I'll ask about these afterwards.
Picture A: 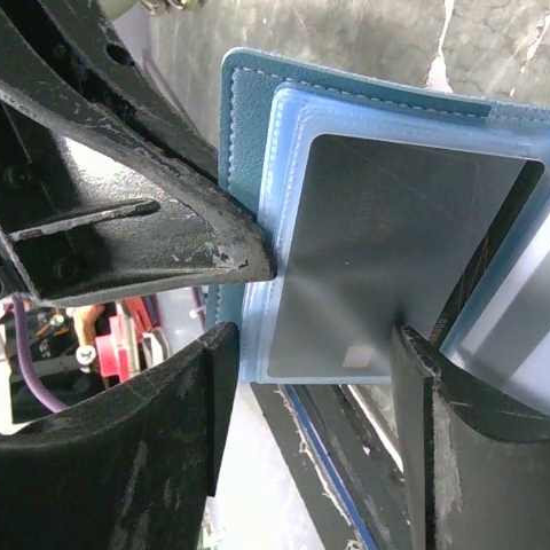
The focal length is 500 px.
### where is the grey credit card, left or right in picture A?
Right.

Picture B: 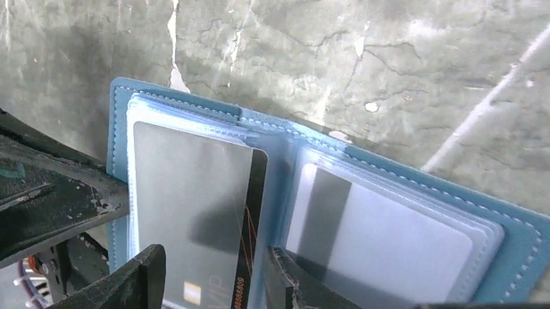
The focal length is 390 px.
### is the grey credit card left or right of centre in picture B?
Left.

